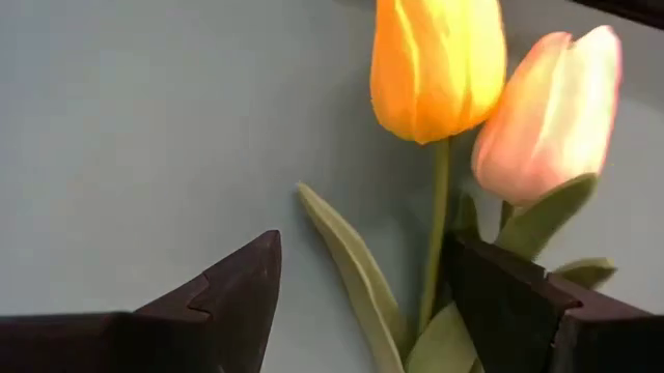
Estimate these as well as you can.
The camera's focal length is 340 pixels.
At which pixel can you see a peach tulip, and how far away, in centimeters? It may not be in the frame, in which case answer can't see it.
[549, 114], 9.2 centimeters
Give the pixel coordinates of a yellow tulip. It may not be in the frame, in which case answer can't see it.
[436, 67]
